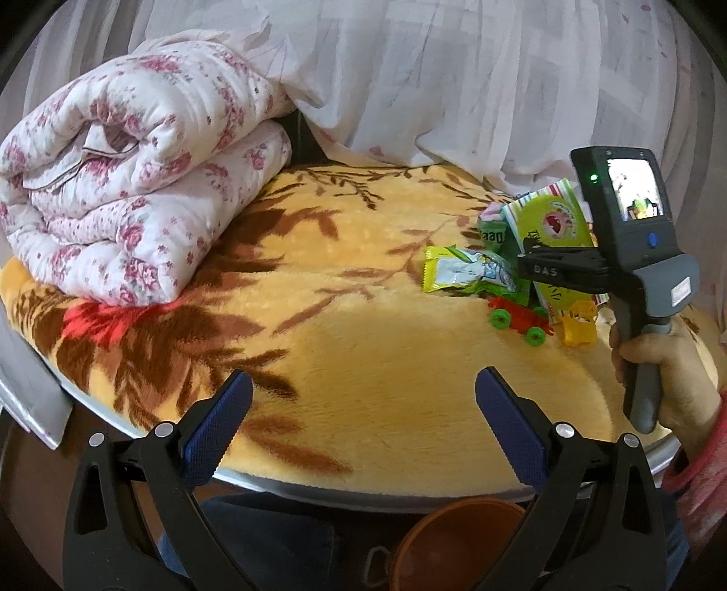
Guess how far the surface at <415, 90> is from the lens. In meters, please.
0.463 m
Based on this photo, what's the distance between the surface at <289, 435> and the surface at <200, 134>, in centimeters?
28.9 cm
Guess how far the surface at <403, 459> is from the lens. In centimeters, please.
15.7 cm
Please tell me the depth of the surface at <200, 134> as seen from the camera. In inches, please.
8.6 in
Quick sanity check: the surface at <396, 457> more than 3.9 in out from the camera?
yes
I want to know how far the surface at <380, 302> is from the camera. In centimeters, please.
25.9 cm
